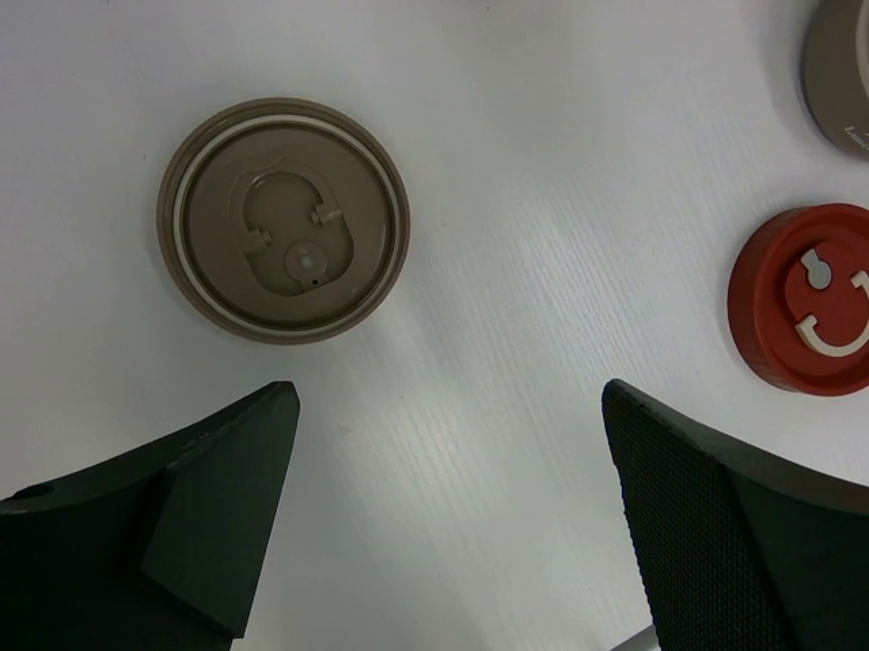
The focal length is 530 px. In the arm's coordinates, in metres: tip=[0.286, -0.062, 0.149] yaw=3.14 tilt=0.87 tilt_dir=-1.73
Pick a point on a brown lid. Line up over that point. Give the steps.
Brown lid: pixel (285, 213)
Where the gripper would land: (403, 360)
Offset right in the picture ≈ -0.058 m
Offset up in the picture ≈ 0.074 m
Picture right, in the arm's axes = (cos(yaw), sin(yaw)) = (cos(3.14), sin(3.14)) = (-1.000, 0.002)
Picture up, in the arm's axes = (-sin(yaw), cos(yaw)) = (-0.002, -1.000)
Move = offset right × picture right + offset up × picture up = -0.058 × (-1.000, 0.002) + 0.074 × (-0.002, -1.000) = (0.058, -0.074) m
New position = tip + move = (0.286, -0.062) + (0.058, -0.074) = (0.344, -0.136) m
Length of the move = √(0.058² + (-0.074)²) = 0.094 m
Lined up to begin with (within 0.02 m)? 0.094 ≥ 0.02, so no
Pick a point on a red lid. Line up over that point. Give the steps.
Red lid: pixel (797, 294)
Where the gripper would land: (403, 360)
Offset right in the picture ≈ 0.228 m
Offset up in the picture ≈ 0.034 m
Picture right, in the arm's axes = (cos(yaw), sin(yaw)) = (cos(3.14), sin(3.14)) = (-1.000, 0.002)
Picture up, in the arm's axes = (-sin(yaw), cos(yaw)) = (-0.002, -1.000)
Move = offset right × picture right + offset up × picture up = 0.228 × (-1.000, 0.002) + 0.034 × (-0.002, -1.000) = (-0.228, -0.034) m
New position = tip + move = (0.286, -0.062) + (-0.228, -0.034) = (0.058, -0.096) m
Length of the move = √((-0.228)² + (-0.034)²) = 0.231 m
Lined up to begin with (within 0.02 m)? 0.231 ≥ 0.02, so no
